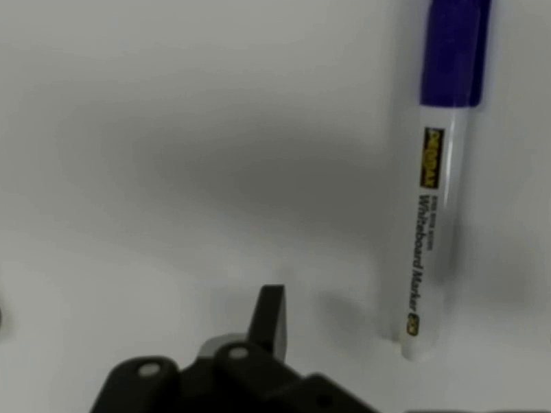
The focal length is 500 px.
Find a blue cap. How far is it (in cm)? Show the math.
Pixel: (453, 73)
Opposite edges: (425, 47), (485, 53)
Size in pixels = √((485 − 425)² + (53 − 47)²) = 60 px
True size ≈ 1.9 cm
Depth = focal length × true size ÷ size in pixels = 500 × 1.9 ÷ 60 = 15.8 cm
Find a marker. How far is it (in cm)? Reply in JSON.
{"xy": [438, 143], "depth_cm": 15.9}
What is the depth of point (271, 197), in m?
0.180
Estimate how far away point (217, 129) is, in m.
0.171
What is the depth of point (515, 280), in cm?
19.3
